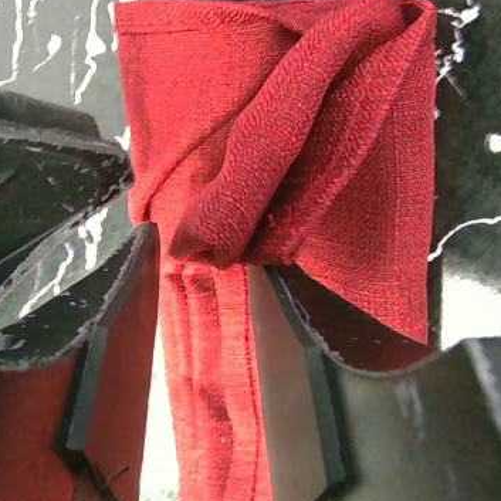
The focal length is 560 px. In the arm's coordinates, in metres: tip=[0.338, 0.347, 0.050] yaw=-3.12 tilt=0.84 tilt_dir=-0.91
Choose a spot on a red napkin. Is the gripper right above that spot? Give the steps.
Red napkin: pixel (278, 115)
Spot straight below the gripper: (197, 244)
Error right in the picture ≈ 0.026 m
Error up in the picture ≈ 0.037 m
Picture right, in the arm's axes = (cos(yaw), sin(yaw)) = (cos(-3.12), sin(-3.12)) = (-1.000, -0.022)
Picture up, in the arm's axes = (-sin(yaw), cos(yaw)) = (0.022, -1.000)
Move = error right × picture right + error up × picture up = 0.026 × (-1.000, -0.022) + 0.037 × (0.022, -1.000) = (-0.025, -0.038) m
New position = tip + move = (0.338, 0.347) + (-0.025, -0.038) = (0.313, 0.309) m
Length of the move = √((-0.025)² + (-0.038)²) = 0.045 m
Lined up (within 0.02 m)? 0.045 ≥ 0.02, so no
